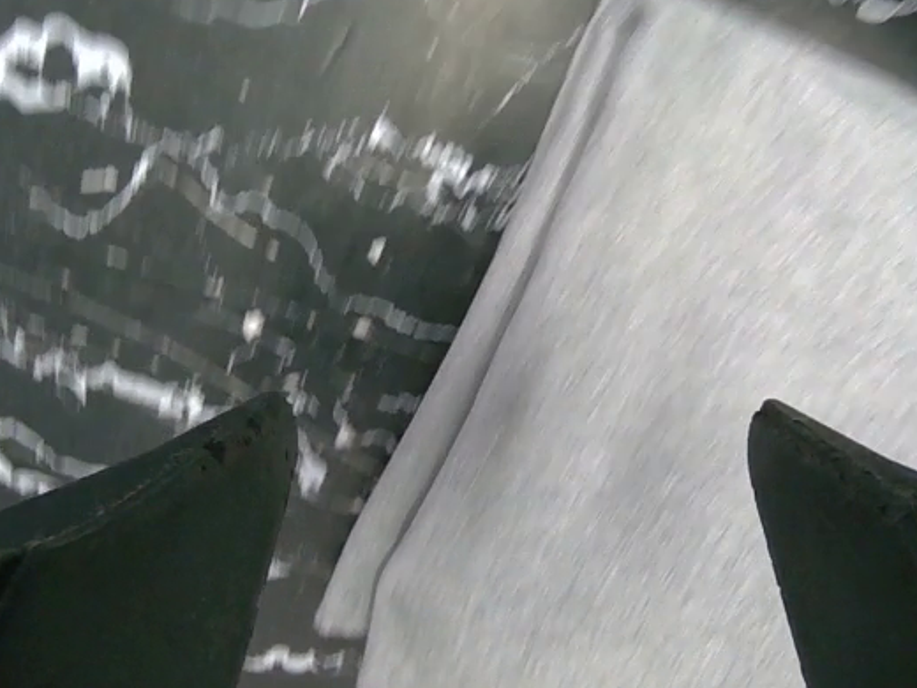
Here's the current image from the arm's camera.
How deep is the soft light-grey woven cloth located at x=822, y=249 relative to the fingertips, in the gripper's pointing direction?
Answer:
The axial distance from the jaws to the soft light-grey woven cloth located at x=822, y=249 is 10.0 centimeters.
Sideways move to line up with the soft light-grey woven cloth located at x=822, y=249, please.
Answer:
The off-center distance of the soft light-grey woven cloth located at x=822, y=249 from the gripper centerline is 10.1 centimeters right.
